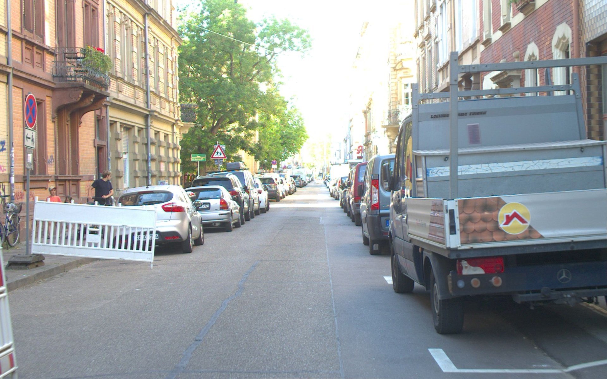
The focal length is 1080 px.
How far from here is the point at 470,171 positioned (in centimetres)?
1087

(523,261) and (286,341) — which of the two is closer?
(286,341)

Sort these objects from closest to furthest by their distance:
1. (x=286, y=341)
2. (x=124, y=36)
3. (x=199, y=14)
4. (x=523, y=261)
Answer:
(x=286, y=341) < (x=523, y=261) < (x=124, y=36) < (x=199, y=14)

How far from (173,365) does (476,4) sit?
94.1 ft

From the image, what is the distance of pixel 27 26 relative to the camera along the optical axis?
84.4 ft

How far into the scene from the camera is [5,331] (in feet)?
25.4

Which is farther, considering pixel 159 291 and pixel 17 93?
pixel 17 93

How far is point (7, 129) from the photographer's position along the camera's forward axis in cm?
2393

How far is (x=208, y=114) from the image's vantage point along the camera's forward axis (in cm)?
6495

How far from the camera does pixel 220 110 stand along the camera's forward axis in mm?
68970

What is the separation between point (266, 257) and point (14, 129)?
812 centimetres

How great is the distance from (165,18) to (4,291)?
3926cm

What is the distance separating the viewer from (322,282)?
15126mm

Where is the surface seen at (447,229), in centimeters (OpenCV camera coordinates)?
(126, 37, 931)

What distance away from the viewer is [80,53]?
29.0m

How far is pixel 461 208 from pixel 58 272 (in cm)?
1091

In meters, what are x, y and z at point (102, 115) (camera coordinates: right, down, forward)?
(-6.23, -2.18, 33.95)

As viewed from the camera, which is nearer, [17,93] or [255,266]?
[255,266]

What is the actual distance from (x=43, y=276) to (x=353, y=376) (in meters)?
10.3

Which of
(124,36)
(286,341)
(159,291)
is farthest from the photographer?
(124,36)

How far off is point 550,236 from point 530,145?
2.57m

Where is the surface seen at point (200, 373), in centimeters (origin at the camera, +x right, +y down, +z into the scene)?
(-77, 142, 820)

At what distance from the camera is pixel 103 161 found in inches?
1337
